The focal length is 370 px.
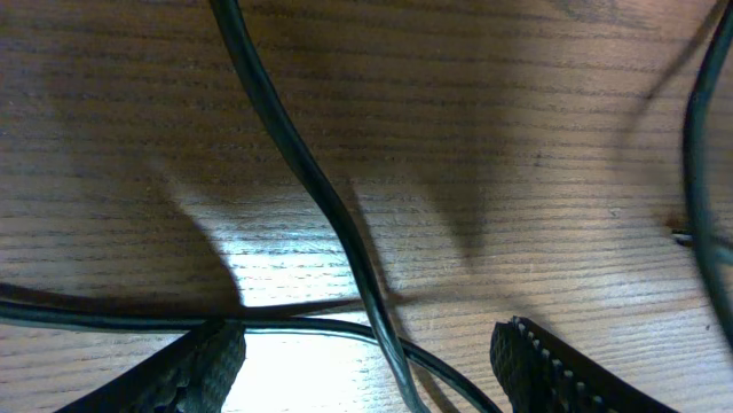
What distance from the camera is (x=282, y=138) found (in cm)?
8.3

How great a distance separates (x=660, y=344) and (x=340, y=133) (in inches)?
6.66

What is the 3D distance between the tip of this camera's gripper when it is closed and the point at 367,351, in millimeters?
23

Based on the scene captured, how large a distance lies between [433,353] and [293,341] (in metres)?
0.048

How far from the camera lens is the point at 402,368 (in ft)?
0.378

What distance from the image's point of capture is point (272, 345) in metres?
0.105

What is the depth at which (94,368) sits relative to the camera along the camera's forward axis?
9.4 centimetres

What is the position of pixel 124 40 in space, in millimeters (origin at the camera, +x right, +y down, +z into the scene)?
(-47, -31, 70)

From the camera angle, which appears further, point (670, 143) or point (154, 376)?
point (670, 143)

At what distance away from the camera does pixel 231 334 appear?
95 mm

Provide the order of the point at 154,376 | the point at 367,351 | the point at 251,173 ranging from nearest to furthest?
the point at 154,376 < the point at 251,173 < the point at 367,351

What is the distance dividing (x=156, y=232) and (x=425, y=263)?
0.231ft

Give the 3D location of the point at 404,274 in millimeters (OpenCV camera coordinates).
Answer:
(10, 20, 108)

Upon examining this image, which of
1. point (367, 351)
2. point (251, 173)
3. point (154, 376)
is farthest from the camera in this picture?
point (367, 351)

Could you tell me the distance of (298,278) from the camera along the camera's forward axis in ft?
0.326

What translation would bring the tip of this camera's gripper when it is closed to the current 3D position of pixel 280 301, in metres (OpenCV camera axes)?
(-0.023, -0.008, 0.005)

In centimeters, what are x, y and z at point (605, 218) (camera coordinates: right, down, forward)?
(7.8, 0.4, 12.1)

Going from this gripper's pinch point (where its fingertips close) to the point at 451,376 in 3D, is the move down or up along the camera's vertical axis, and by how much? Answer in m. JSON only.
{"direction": "down", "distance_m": 0.024}

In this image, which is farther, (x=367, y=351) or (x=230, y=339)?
(x=367, y=351)

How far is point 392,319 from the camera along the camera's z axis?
0.372 ft

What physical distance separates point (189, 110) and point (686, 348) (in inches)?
8.59

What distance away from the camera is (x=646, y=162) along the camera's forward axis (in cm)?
11.7

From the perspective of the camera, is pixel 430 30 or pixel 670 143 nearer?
pixel 430 30

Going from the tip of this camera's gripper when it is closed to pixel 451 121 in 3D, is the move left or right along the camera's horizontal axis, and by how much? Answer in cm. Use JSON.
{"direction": "right", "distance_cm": 2.2}

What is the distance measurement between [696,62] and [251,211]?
132 mm

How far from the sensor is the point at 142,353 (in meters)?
0.096

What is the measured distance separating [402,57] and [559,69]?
0.143 ft
